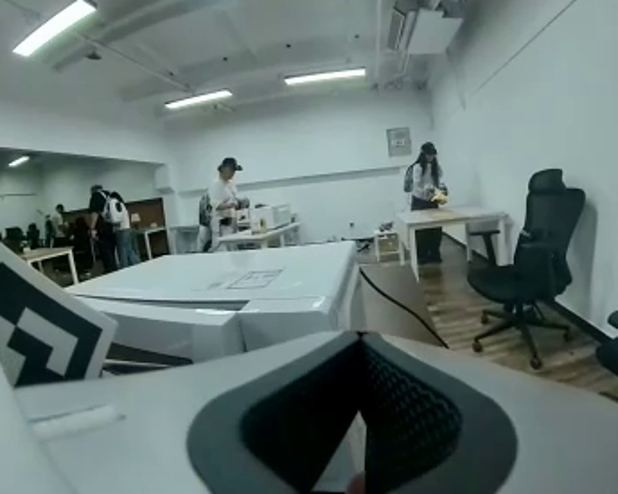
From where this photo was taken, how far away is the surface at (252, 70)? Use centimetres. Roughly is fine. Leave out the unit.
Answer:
396
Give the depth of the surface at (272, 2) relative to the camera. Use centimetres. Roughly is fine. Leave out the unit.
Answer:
250
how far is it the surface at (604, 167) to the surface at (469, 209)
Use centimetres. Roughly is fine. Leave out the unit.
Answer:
181
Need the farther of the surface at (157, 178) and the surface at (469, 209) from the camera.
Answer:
surface at (157, 178)
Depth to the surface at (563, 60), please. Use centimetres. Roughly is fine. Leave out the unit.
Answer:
101
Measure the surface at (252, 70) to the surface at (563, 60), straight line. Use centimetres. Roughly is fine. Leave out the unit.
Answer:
430
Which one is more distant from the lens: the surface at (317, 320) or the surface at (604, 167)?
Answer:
surface at (604, 167)
